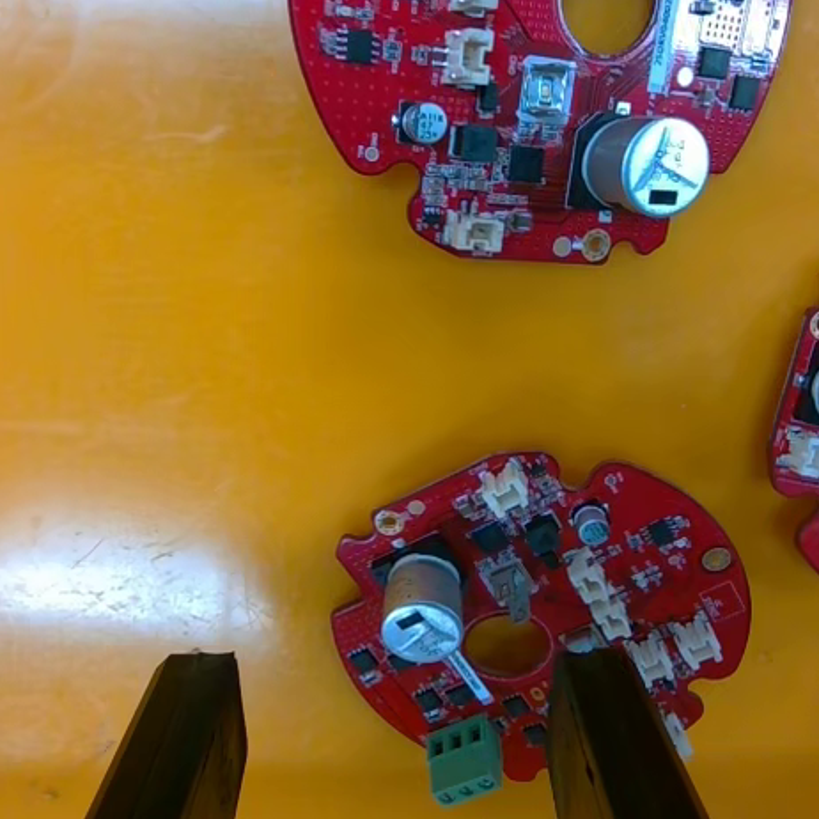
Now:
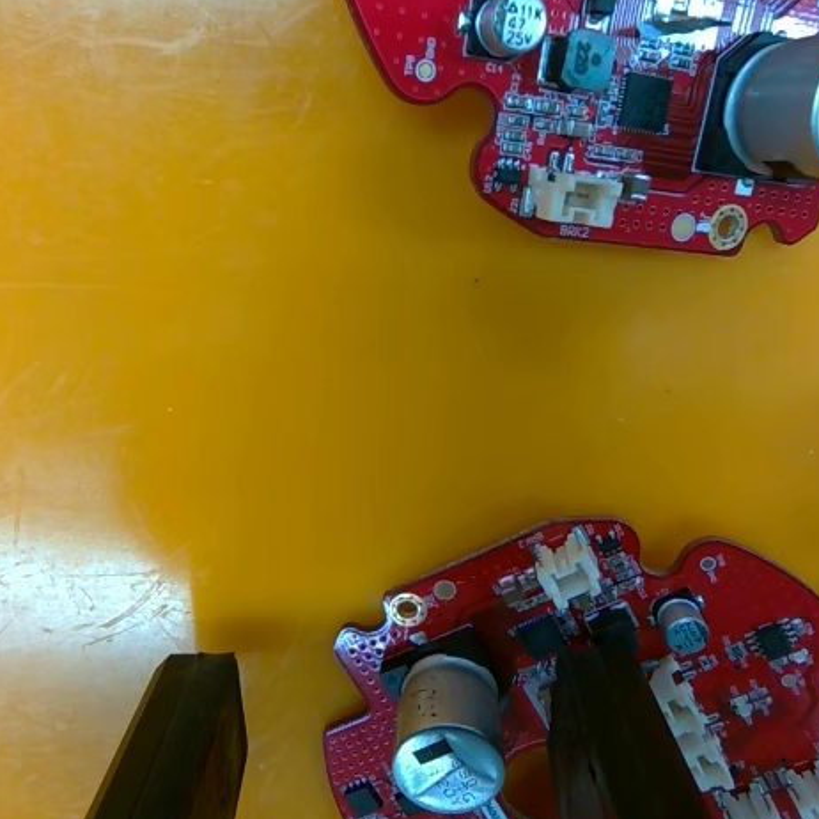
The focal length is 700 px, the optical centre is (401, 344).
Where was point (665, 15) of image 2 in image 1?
[535, 106]
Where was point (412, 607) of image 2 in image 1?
[392, 520]
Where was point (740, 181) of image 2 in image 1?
[601, 213]
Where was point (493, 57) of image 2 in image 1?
[416, 143]
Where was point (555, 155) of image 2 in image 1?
[464, 202]
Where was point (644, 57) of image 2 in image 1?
[522, 134]
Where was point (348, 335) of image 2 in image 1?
[333, 328]
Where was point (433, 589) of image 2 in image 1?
[407, 507]
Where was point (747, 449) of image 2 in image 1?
[633, 402]
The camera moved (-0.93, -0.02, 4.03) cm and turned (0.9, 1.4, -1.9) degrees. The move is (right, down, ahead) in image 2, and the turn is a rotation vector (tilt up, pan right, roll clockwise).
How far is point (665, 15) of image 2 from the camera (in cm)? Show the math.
Same point in image 1: (535, 106)
Lens distortion: small
Corrected for the turn = (535, 106) rotated by (-0.9, -1.4, 1.9) degrees = (524, 123)
Parallax in x = 524 - 665 = -141 px
Pixels from centre = 524 - 401 = 123 px
Depth = (focal length * move right - pixels from centre * move ahead) / parallax = (700 * (-0.93) - 123 * 4.03) / (-141) = (-651 - 495.69) / (-141) = -1146.69 / (-141) = 8.1 cm
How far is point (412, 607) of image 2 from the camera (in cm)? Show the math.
Same point in image 1: (392, 520)
Lens distortion: small
Corrected for the turn = (392, 520) rotated by (-0.9, -1.4, 1.9) degrees = (369, 531)
Parallax in y = 531 - 607 = -76 px
Pixels from centre = 531 - 344 = 187 px
Depth = (focal length * move down - pixels from centre * move ahead) / parallax = (700 * (-0.02) - 187 * 4.03) / (-76) = (-14 - 753.61) / (-76) = -767.61 / (-76) = 10.1 cm
